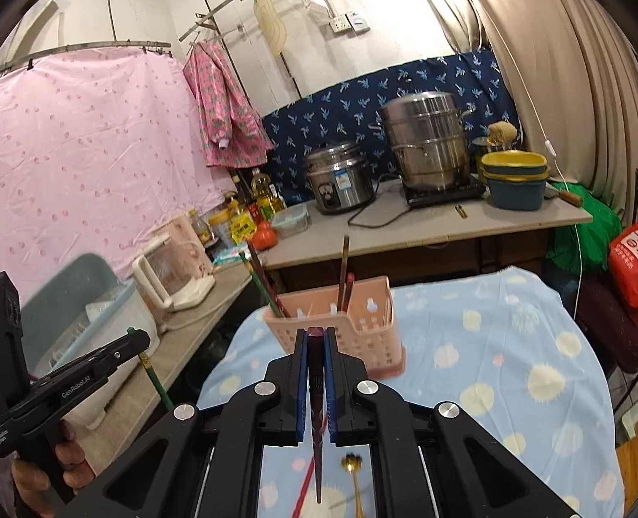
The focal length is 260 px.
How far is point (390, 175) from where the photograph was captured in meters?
1.21

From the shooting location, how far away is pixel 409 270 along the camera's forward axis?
0.83 m

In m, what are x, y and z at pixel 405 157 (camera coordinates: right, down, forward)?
(0.281, -0.334, 0.774)

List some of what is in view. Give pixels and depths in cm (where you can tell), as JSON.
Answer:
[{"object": "gold spoon", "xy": [357, 496], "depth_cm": 21.6}, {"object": "dark red chopstick", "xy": [316, 433]}]

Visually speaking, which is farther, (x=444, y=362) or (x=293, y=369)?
(x=444, y=362)

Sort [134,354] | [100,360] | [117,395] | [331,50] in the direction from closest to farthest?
[100,360] < [134,354] < [117,395] < [331,50]

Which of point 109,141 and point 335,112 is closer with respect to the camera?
point 109,141

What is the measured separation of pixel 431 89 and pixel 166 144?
1173mm

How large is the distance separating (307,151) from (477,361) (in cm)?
116.6

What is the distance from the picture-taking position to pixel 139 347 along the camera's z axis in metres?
0.18

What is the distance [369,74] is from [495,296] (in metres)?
1.02

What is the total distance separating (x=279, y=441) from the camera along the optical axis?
0.06m

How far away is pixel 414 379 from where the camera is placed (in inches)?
13.55

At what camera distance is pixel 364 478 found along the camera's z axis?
0.24 m

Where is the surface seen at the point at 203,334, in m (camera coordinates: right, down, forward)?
(-0.279, 0.179, 0.569)

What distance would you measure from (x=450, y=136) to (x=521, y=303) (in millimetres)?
569

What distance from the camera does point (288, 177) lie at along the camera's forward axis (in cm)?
134.1

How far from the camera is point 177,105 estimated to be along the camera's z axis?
98.1cm
